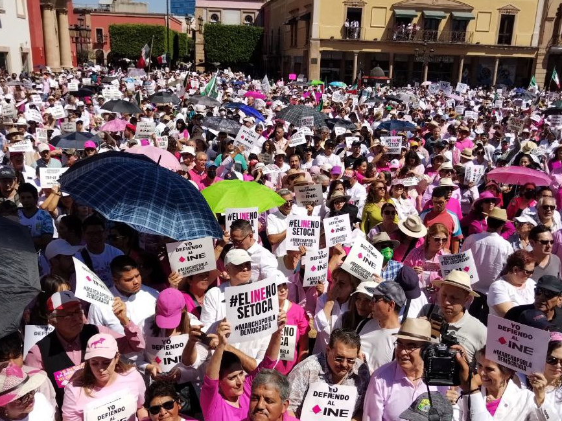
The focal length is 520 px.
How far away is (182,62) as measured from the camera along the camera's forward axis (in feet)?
194

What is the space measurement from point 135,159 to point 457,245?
3.62 metres

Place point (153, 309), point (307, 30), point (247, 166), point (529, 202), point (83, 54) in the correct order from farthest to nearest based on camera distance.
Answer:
1. point (83, 54)
2. point (307, 30)
3. point (247, 166)
4. point (529, 202)
5. point (153, 309)

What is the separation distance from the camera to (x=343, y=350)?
3285 millimetres

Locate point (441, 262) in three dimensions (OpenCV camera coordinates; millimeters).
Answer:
(1410, 460, 4657)

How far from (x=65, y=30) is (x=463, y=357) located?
4744 cm

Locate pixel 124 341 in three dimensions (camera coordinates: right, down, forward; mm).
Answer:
(-1129, 948, 3752)

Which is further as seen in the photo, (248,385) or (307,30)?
(307,30)

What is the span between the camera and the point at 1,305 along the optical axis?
2981 millimetres

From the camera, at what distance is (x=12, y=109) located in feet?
37.6

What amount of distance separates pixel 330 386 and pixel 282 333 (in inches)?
29.5

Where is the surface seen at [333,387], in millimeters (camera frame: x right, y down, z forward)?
(324, 1097, 3250)

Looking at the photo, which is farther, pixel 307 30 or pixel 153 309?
pixel 307 30

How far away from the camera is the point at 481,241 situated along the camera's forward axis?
17.7 ft

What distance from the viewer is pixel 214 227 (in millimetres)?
4576

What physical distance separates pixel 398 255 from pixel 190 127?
9.62 metres

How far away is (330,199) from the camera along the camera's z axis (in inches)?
256

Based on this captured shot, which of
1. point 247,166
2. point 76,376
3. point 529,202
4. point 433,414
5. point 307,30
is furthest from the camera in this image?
point 307,30

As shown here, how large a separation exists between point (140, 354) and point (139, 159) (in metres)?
2.11

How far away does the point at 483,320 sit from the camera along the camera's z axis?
5.11 meters

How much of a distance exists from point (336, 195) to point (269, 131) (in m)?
6.82

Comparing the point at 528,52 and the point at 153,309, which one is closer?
the point at 153,309

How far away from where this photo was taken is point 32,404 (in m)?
2.95
